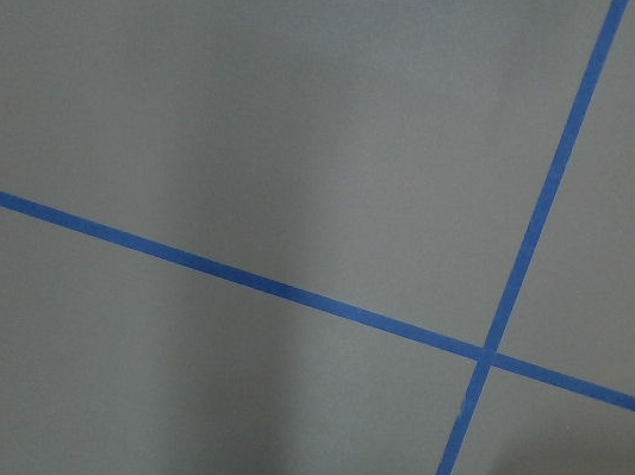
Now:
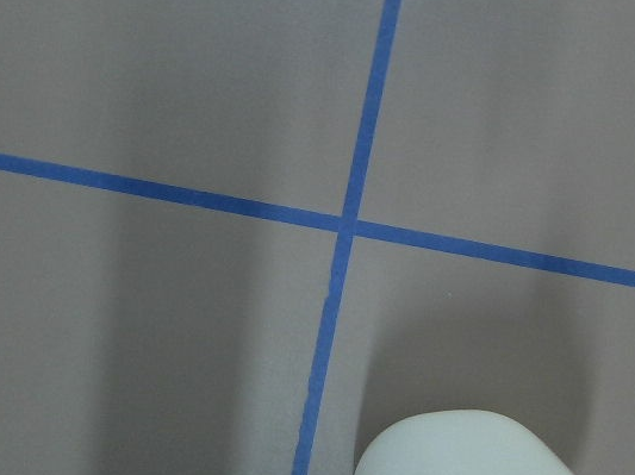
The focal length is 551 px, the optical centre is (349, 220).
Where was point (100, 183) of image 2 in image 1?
[273, 291]
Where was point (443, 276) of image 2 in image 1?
[565, 412]
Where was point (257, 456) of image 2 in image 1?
out of view
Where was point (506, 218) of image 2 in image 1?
[630, 368]
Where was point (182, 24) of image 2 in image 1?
[368, 161]
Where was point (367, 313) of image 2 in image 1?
[492, 434]
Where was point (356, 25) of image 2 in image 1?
[524, 182]
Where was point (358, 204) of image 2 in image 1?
[499, 339]
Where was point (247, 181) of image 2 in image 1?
[403, 306]
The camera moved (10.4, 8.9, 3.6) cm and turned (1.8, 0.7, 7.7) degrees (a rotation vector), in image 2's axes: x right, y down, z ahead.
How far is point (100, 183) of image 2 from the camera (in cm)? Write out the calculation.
Match in image 1: (273, 291)
Lens distortion: small
With the camera's turn undone = (273, 291) rotated by (-1.8, -0.7, -7.7) degrees = (277, 319)
Shift in x = 277 - 100 = 177 px
Pixels from centre = 277 - 349 = -72 px
Depth = (focal length · move right - pixels from centre · move ahead) / shift = (551 · 10.4 - (-72) · 3.6) / 177 = (5730.4 - (-259.2)) / 177 = 5989.6 / 177 = 33.8 cm
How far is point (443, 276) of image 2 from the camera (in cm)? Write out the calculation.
Match in image 1: (565, 412)
Lens distortion: small
With the camera's turn undone = (565, 412) rotated by (-1.8, -0.7, -7.7) degrees = (585, 400)
Shift in x = 585 - 443 = 142 px
Pixels from centre = 585 - 349 = 236 px
Depth = (focal length · move right - pixels from centre · move ahead) / shift = (551 · 10.4 - 236 · 3.6) / 142 = (5730.4 - 849.6) / 142 = 4880.8 / 142 = 34.4 cm
